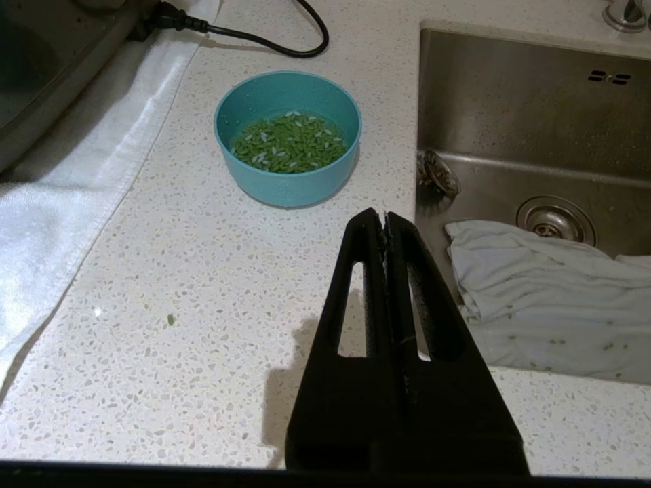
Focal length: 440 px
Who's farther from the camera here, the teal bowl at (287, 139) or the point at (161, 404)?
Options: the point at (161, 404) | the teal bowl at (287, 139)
the teal bowl at (287, 139)
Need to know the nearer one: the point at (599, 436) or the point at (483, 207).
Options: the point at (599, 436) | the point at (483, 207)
the point at (599, 436)
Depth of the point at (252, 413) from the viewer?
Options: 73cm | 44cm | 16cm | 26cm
26cm
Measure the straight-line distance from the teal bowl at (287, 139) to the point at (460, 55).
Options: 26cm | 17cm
26cm
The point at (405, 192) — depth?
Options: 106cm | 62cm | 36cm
36cm
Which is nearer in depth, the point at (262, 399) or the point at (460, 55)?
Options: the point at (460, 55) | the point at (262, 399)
the point at (262, 399)
